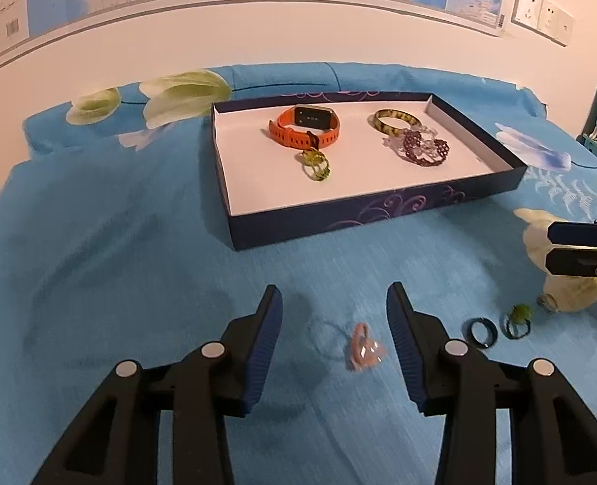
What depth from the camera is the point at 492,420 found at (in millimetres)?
48

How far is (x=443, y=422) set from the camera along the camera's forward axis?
4.99 inches

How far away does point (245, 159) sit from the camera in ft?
0.900

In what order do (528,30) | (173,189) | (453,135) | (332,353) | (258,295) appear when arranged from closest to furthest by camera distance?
(332,353) < (258,295) < (173,189) < (453,135) < (528,30)

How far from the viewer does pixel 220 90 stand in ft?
1.167

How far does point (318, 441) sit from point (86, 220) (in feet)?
0.768

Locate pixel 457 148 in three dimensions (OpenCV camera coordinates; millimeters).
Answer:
(189, -110, 314)

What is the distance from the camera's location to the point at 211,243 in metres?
0.206

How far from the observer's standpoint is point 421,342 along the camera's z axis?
0.268ft

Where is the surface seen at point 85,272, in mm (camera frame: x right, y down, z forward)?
(-155, 25, 179)

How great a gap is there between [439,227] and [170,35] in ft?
1.269

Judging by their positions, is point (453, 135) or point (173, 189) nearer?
point (173, 189)

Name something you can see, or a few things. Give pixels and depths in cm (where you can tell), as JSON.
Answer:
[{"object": "pink ring", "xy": [364, 346]}, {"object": "beaded bracelet", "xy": [422, 144]}, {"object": "blue flowered cloth", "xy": [109, 291], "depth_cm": 17.2}, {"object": "tortoiseshell bangle", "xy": [393, 120]}, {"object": "navy tray", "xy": [380, 212], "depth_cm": 22.0}, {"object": "orange watch", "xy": [305, 127]}]

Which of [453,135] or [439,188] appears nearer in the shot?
[439,188]

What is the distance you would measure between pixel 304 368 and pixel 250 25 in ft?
1.282

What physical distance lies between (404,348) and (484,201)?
0.748ft

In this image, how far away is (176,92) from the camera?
339 millimetres

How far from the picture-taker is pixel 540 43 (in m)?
0.395
